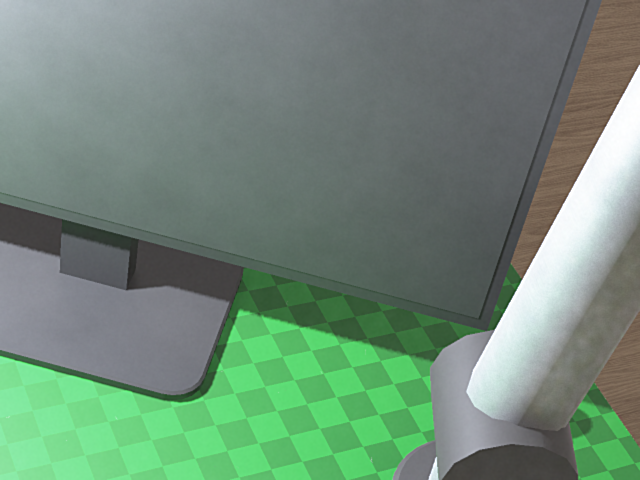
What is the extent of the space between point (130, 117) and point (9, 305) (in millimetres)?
199

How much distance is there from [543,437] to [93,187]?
15.00 inches

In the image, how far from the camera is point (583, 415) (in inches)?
43.83

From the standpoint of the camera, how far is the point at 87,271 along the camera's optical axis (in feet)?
3.658

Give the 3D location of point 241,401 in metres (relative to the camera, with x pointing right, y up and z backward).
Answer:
(-0.059, -0.122, -1.069)

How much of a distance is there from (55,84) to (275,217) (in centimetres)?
18.2

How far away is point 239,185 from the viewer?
101.1cm

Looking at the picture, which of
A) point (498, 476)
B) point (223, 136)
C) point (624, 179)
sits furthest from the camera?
point (223, 136)

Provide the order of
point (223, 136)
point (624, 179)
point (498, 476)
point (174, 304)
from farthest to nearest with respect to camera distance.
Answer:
1. point (174, 304)
2. point (223, 136)
3. point (498, 476)
4. point (624, 179)

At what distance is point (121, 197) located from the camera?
3.419 feet

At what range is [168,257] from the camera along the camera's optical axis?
1154 millimetres

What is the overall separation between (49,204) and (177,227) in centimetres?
10.0

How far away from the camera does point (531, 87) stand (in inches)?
35.65

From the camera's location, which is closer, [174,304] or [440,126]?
[440,126]

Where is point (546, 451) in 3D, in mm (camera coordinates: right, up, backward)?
(141, -131, -878)

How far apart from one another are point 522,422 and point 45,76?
403mm

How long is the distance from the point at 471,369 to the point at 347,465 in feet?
0.531

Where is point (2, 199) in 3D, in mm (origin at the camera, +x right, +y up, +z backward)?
(-240, 31, -1069)

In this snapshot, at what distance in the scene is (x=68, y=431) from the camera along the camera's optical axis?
102.3 cm

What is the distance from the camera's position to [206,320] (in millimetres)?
1110

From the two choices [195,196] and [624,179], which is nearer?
[624,179]

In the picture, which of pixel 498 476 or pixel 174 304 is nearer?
pixel 498 476

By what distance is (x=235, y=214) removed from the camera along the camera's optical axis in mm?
1029
